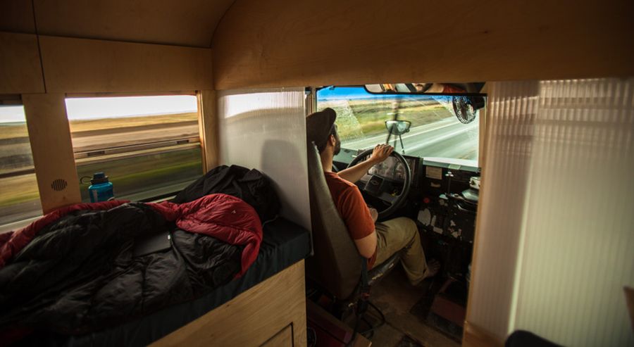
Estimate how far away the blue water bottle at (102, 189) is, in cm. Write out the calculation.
Edges: (101, 172), (101, 201)
Physical span ≈ 19.6 cm
Span in pixels = 201 − 172 = 29 px
Focal length ≈ 330 px
Distance from the camera = focal length × physical span / span in pixels = 330 × 19.6 / 29 = 223.0 cm
